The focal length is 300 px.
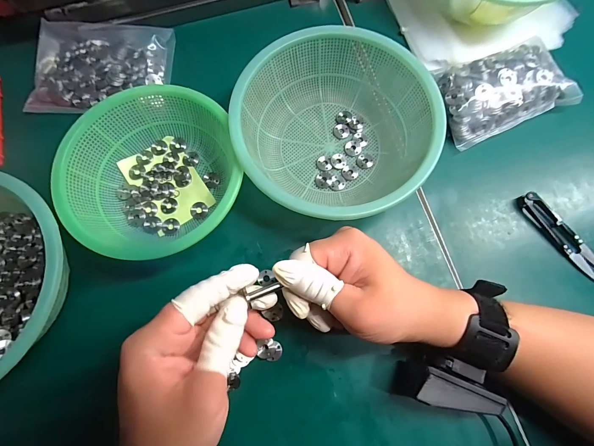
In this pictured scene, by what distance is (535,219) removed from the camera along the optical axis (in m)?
0.305

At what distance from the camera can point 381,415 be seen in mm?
257

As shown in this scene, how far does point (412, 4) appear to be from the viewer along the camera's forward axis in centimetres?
38.0

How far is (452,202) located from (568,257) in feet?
0.395

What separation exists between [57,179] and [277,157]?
0.200 m

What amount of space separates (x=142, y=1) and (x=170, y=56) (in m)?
0.094

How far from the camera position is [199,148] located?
324 millimetres

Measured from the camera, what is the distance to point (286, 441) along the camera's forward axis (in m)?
0.251

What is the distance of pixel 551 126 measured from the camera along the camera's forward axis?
0.343 metres

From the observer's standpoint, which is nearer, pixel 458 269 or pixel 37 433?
pixel 458 269

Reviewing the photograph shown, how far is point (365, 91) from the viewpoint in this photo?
1.079ft

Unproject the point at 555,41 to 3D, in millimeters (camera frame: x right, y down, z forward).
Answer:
(316, -222, 367)

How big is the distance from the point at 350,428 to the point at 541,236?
263 millimetres

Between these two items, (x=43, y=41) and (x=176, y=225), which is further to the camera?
(x=43, y=41)

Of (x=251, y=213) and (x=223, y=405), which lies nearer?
(x=223, y=405)

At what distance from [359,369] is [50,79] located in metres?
0.446

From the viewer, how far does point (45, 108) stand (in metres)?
0.342

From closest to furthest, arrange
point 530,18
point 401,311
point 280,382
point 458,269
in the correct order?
point 401,311
point 280,382
point 458,269
point 530,18

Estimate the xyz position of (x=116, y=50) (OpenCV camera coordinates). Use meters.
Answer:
(-0.212, -0.202, 0.351)

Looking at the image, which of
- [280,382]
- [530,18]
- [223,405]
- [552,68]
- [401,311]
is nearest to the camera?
[223,405]

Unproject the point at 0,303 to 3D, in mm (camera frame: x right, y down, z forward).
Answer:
(-270, 74, 273)

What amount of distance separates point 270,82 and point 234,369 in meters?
0.276

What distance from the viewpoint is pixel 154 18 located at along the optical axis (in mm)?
369
